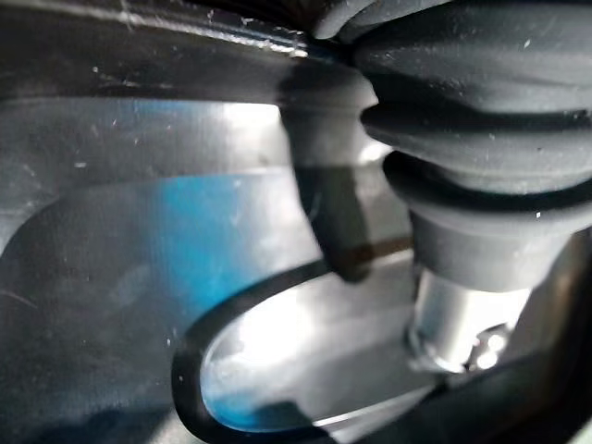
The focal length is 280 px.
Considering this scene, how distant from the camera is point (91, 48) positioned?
0.09 meters

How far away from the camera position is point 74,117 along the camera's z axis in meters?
0.11

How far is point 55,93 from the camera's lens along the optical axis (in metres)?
0.10

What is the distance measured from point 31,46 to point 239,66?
65mm

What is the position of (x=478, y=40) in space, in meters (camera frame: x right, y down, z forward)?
(0.037, -0.041, 0.061)

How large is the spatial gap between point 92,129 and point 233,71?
0.06m

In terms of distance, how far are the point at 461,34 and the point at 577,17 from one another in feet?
0.09

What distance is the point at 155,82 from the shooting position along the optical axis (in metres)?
0.11

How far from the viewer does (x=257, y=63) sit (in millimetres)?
103

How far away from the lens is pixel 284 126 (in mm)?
141

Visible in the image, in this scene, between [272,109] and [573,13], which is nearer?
[573,13]

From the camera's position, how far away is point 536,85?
0.06 m

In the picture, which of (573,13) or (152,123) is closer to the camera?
(573,13)

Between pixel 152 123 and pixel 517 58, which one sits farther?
pixel 152 123

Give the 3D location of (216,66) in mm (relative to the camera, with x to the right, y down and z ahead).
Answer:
(-33, -61, 103)

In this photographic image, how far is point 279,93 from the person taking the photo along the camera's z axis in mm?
119

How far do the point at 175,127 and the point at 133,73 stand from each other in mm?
28

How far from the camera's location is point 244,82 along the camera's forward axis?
11.0 centimetres

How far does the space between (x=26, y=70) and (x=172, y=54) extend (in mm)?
54

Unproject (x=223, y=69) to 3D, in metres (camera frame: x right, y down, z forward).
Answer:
(-0.031, -0.060, 0.105)
